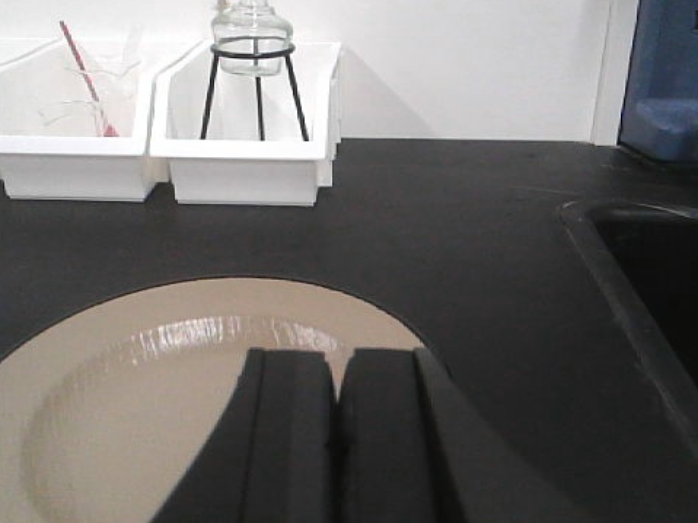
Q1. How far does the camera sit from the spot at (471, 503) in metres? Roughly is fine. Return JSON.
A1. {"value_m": 0.08}

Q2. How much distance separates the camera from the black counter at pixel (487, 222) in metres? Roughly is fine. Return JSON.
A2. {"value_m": 0.63}

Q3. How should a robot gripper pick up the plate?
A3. Grip it gently by the rim and keep it level.

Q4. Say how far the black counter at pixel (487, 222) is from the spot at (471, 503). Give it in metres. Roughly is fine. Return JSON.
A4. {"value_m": 0.57}

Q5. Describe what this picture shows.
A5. A gripper reaches over a black counter with a beige plate on it, with two white bins holding a clear glass container, a black tripod stand and other items at the back, and a sink on the right.

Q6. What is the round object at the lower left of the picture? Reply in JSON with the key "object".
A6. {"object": "beige plate"}

